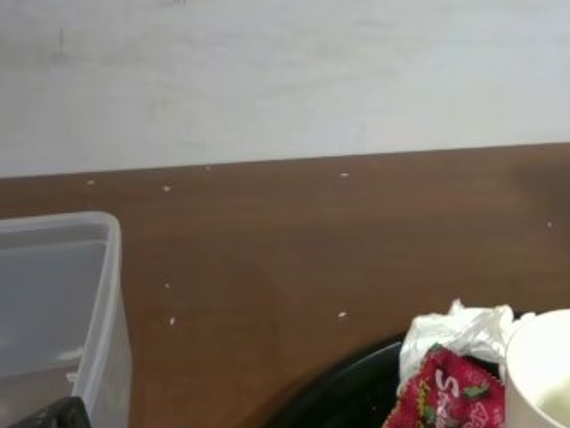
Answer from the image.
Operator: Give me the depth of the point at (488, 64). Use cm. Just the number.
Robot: 59.3
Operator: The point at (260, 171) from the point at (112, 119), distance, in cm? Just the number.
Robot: 15.6
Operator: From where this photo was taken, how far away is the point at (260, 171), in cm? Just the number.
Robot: 60.7
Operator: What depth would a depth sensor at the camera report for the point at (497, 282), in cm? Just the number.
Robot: 40.8
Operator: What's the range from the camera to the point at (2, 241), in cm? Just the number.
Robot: 31.9
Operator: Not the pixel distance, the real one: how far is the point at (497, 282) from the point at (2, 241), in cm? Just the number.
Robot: 32.5
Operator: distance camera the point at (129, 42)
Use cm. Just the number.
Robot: 56.5
